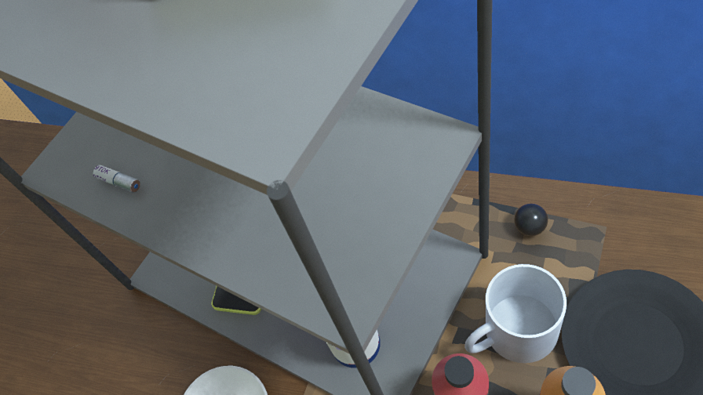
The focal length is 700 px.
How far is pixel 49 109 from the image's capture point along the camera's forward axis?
163.5 cm

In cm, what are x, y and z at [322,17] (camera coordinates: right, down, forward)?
(-1.7, -10.7, 41.6)

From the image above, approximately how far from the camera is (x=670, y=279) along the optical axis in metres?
0.850

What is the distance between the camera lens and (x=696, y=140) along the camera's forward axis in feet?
3.940

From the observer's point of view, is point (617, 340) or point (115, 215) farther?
point (617, 340)

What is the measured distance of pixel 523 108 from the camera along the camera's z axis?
1.233 metres

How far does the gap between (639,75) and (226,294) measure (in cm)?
71.2

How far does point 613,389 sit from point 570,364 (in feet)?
0.177

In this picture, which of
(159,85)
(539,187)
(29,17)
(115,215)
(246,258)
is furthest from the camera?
(539,187)

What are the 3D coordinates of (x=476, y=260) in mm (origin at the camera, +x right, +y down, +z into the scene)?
(162, 82, 910)

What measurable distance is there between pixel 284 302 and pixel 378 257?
0.305 ft

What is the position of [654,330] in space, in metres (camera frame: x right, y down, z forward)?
(0.362, 0.159, 0.838)

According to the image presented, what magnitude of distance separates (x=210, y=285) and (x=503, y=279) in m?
0.391

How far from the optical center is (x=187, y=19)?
434mm

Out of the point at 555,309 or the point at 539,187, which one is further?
the point at 539,187

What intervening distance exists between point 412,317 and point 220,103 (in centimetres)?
55.2

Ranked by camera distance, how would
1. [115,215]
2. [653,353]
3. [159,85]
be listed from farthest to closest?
[653,353], [115,215], [159,85]

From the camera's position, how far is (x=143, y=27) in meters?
0.436

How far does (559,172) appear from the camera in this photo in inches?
54.31

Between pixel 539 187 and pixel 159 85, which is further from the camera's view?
pixel 539 187

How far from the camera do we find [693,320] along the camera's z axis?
0.828 m

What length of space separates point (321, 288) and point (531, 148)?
96.0cm

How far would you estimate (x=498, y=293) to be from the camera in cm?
85.7
